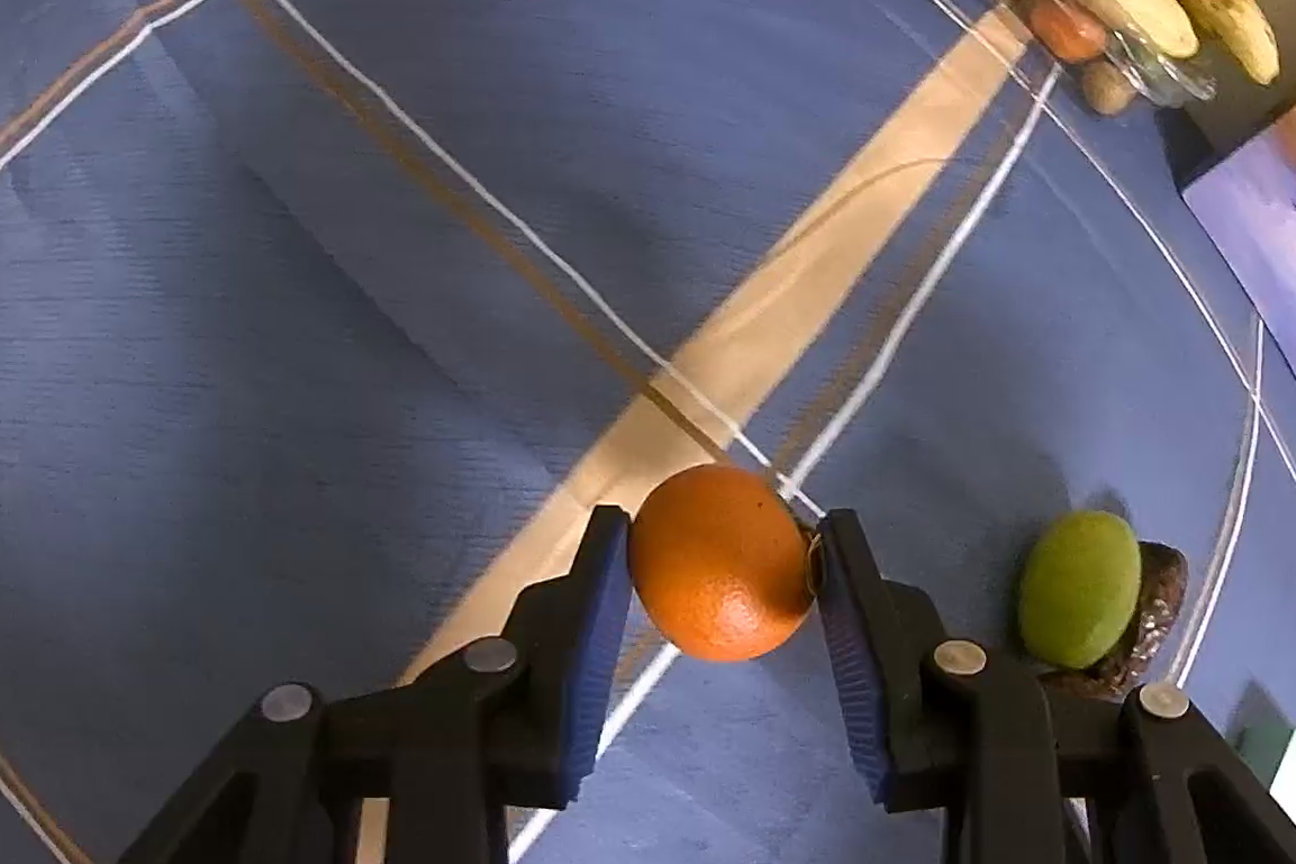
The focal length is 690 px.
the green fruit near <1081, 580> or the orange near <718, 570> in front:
orange
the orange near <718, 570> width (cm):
3
